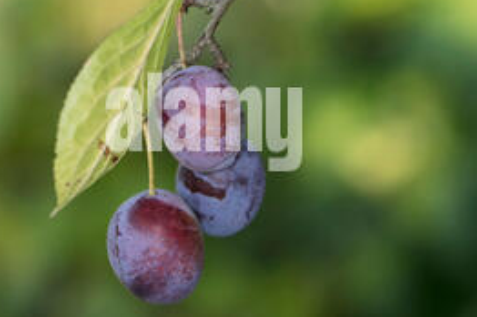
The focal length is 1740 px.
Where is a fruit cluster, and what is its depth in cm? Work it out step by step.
Position in the image: (201, 188)
Edges: (148, 301), (226, 79)
Size in pixels = √((226 − 148)² + (301 − 79)²) = 235 px
Physical size ≈ 6.7 cm
Depth = focal length × physical size / size in pixels = 1740 × 6.7 / 235 = 49.6 cm
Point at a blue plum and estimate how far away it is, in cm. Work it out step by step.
Position in the image: (157, 246)
Edges: (142, 192), (170, 303)
Size in pixels = √((170 − 142)² + (303 − 192)²) = 114 px
Physical size ≈ 3.3 cm
Depth = focal length × physical size / size in pixels = 1740 × 3.3 / 114 = 50.4 cm
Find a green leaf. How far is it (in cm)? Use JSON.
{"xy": [99, 102], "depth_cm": 47.0}
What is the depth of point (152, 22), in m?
0.47
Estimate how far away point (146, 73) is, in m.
0.47
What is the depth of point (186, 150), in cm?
47.6
